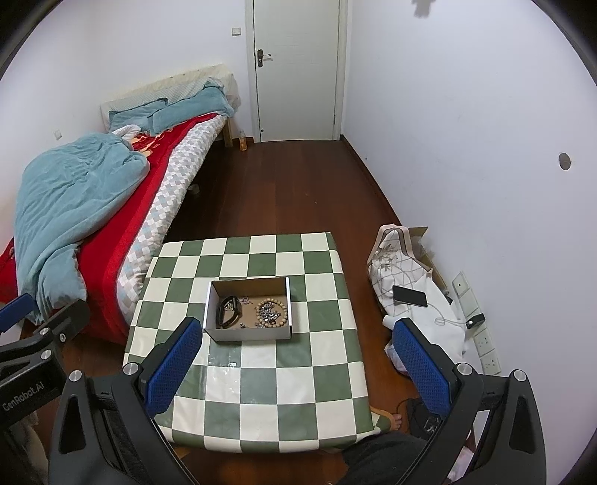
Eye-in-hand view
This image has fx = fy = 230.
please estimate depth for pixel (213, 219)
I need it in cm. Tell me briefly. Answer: Measured from the camera, pixel (213, 219) is 140.9 centimeters away.
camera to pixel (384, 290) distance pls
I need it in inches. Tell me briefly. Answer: The estimated depth of pixel (384, 290) from the camera is 33.2 inches.
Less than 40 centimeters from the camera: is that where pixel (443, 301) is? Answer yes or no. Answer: No
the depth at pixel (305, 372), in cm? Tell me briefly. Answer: Pixel (305, 372) lies at roughly 42.5 centimeters from the camera.
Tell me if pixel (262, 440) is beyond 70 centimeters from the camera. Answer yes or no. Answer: No
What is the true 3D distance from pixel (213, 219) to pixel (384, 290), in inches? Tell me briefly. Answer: A string stretched from pixel (213, 219) to pixel (384, 290) would measure 43.6 inches.
